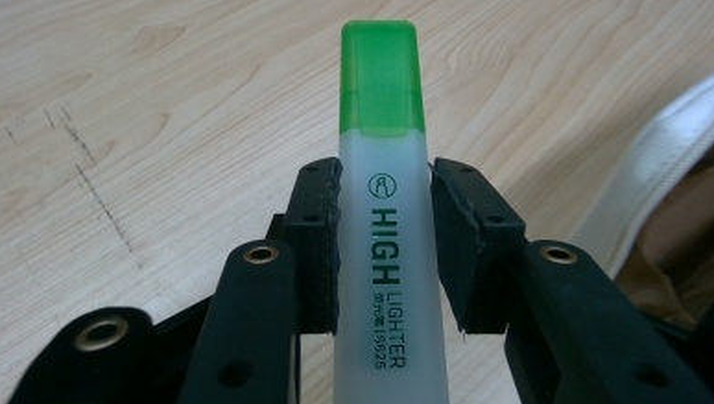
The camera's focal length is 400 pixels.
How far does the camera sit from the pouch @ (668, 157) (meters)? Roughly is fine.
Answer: Roughly 0.12 meters.
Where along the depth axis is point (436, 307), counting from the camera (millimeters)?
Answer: It's about 80 millimeters away.
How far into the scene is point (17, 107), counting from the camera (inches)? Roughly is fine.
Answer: Approximately 9 inches.
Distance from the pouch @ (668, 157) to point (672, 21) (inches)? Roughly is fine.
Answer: The distance is about 10 inches.
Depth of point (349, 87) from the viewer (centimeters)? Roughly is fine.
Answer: 10 centimeters from the camera.
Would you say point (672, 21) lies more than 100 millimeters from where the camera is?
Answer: Yes.
